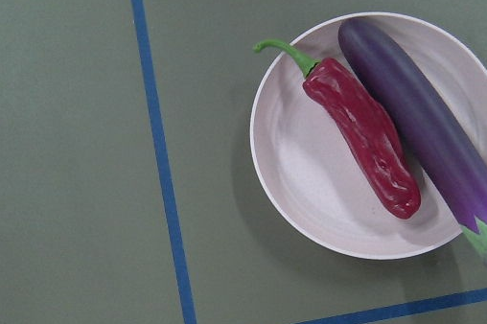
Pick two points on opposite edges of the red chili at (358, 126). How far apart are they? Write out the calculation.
Actual span ≈ 15.4 cm
Endpoints: (293, 47), (420, 200)
Span in the image = √((420 − 293)² + (200 − 47)²) = 199 px
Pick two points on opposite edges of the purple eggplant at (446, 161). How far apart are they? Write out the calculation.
Actual span ≈ 3.8 cm
Endpoints: (427, 175), (472, 144)
Span in the image = √((472 − 427)² + (175 − 144)²) = 55 px
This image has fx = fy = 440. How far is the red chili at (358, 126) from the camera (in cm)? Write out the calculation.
Depth = focal length × actual span ÷ span in the image = 440 × 15.4 ÷ 199 = 34.1 cm
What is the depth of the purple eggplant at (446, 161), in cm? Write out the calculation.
Depth = focal length × actual span ÷ span in the image = 440 × 3.8 ÷ 55 = 30.4 cm
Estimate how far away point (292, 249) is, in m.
0.367
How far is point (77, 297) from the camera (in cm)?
36.9
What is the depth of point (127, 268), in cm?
37.0
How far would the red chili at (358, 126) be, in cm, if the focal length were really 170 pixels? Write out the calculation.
Depth = focal length × actual span ÷ span in the image = 170 × 15.4 ÷ 199 = 13.2 cm
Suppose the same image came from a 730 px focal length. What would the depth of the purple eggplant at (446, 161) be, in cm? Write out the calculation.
Depth = focal length × actual span ÷ span in the image = 730 × 3.8 ÷ 55 = 50.4 cm
